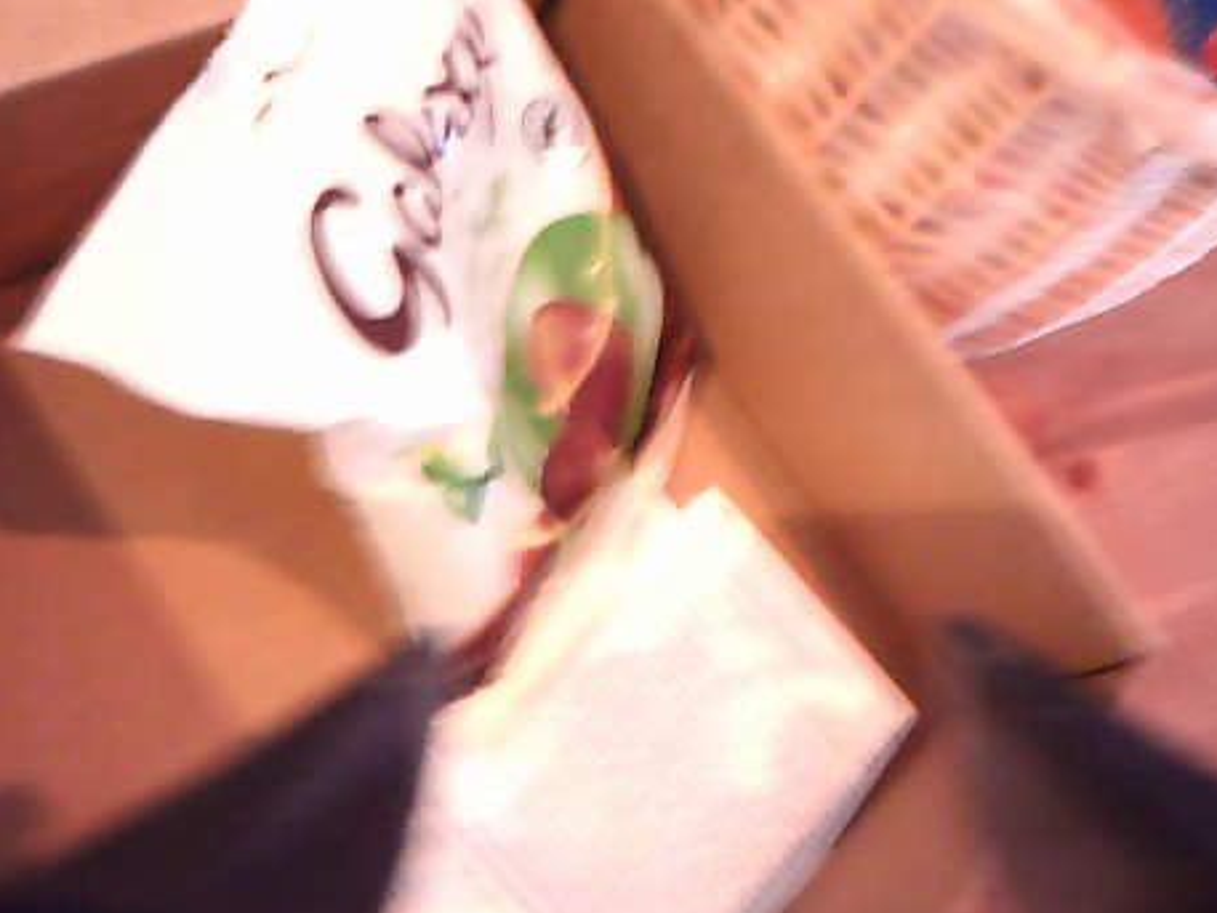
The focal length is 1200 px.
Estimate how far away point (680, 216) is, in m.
0.294
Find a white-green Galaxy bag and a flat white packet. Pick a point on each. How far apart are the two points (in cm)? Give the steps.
White-green Galaxy bag: at (424, 251), depth ≈ 20.4 cm
Flat white packet: at (661, 783), depth ≈ 25.9 cm
Offset in the image plane ≈ 11.5 cm
Depth offset = 25.9 − 20.4 = 5.5 cm
Straight-line distance = √(offset in the image plane² + depth offset²) = √(11.5² + 5.5²) = 12.7 cm
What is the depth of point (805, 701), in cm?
28.3
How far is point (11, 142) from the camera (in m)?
0.200
